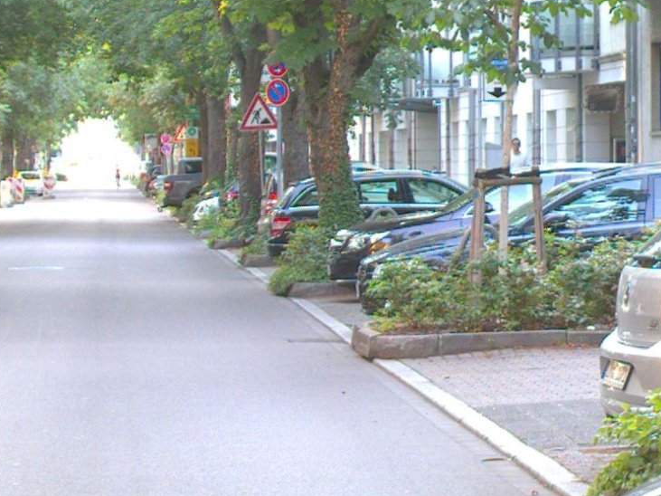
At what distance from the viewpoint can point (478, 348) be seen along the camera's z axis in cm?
2495

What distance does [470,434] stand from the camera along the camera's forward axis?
60.4 feet

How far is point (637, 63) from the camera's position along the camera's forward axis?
179 ft

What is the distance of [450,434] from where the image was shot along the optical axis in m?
18.4

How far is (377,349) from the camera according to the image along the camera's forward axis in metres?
27.0
